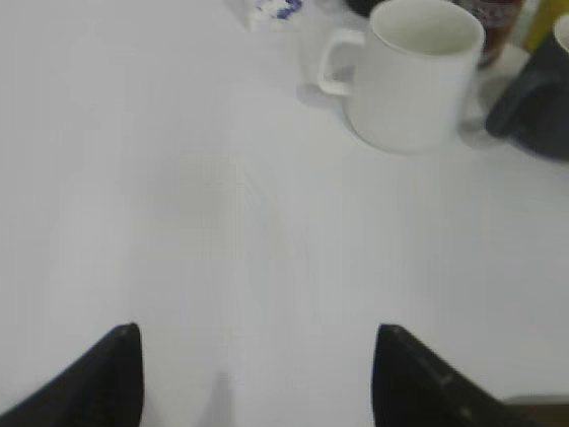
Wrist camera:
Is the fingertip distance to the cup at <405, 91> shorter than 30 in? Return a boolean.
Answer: True
